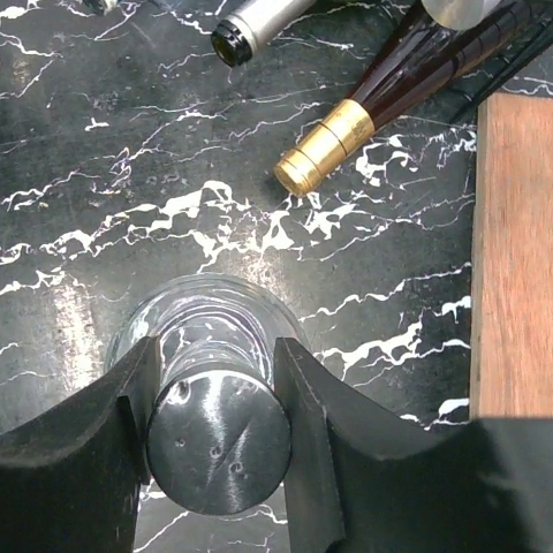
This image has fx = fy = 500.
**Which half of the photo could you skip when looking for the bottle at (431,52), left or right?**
left

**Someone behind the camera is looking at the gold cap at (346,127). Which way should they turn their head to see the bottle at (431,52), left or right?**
right

